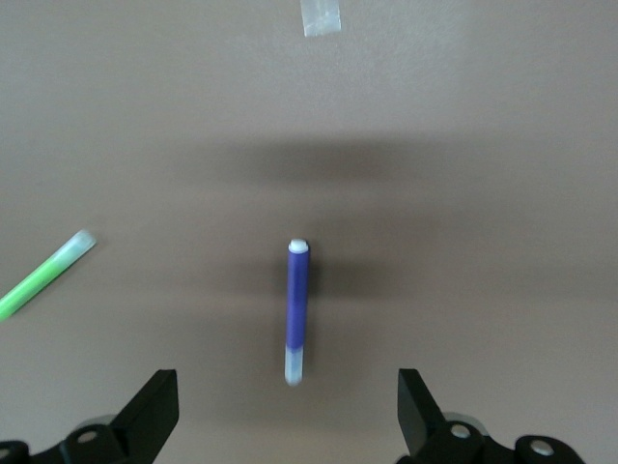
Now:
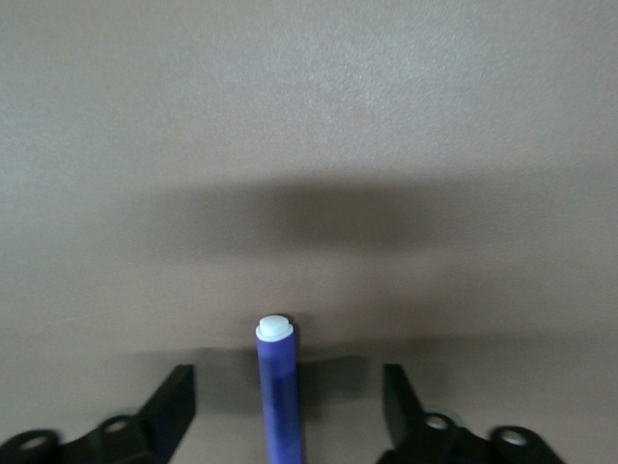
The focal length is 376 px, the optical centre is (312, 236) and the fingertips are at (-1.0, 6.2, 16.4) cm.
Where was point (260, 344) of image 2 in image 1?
[290, 254]
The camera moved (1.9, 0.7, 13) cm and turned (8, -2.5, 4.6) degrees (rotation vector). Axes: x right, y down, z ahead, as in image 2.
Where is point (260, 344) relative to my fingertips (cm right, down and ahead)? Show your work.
Same point in image 1: (290, 254)
Lens distortion: small
Without the rotation = (290, 254) rotated by (-8, 2.5, -4.6) degrees = (310, 308)
Parallax in x = 310 - 260 = 50 px
Pixels from centre = 310 - 312 = -2 px
Depth = (focal length * move right - pixels from centre * move ahead) / parallax = (376 * 1.9 - (-2) * 13) / 50 = (714.4 - (-26)) / 50 = 740.4 / 50 = 14.8 cm
Right of the camera = (x - centre x) * depth / focal length = (260 - 312) * 14.8 / 376 = -2.0 cm
Down from the camera = (y - centre y) * depth / focal length = (344 - 236) * 14.8 / 376 = 4.3 cm
Offset = (right, down, depth) - fingertips = (-2.0, 4.3, 14.8) - (-1.0, 6.2, 16.4) = (-1.0, -1.9, -1.6) cm
If I closed now, would that point be between the fingertips? no
